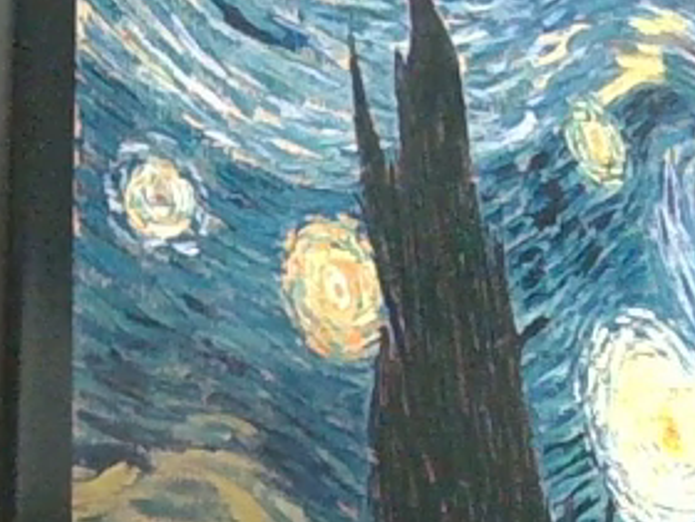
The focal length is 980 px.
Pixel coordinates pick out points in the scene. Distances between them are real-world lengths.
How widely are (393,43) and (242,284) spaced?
0.140ft

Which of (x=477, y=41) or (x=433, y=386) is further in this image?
(x=477, y=41)

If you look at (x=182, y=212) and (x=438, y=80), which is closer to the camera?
(x=182, y=212)

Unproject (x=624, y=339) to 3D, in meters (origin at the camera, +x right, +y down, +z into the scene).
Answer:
(0.036, 0.011, 0.134)

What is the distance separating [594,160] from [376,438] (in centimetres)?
6.0

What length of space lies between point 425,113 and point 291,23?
20 mm

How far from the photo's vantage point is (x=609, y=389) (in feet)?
0.424

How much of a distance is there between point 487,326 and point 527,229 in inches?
0.65

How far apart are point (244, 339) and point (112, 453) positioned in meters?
0.019

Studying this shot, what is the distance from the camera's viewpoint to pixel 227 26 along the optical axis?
109mm

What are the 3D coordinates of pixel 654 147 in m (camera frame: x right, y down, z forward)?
(0.044, -0.016, 0.153)

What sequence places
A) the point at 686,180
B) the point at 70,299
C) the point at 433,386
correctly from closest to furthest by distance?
the point at 70,299
the point at 433,386
the point at 686,180

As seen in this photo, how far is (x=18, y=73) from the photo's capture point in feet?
0.290

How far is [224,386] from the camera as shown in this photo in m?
0.092

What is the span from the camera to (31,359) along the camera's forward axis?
0.079 m

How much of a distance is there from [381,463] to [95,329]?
3.4 centimetres

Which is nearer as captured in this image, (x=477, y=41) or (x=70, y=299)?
(x=70, y=299)

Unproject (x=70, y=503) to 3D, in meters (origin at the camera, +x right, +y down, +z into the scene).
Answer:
(-0.023, 0.020, 0.077)

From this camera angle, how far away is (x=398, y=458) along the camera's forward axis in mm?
103

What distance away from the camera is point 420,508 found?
0.337 feet

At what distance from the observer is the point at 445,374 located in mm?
112

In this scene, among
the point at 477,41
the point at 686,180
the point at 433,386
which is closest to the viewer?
the point at 433,386

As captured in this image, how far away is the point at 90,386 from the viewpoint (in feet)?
0.270
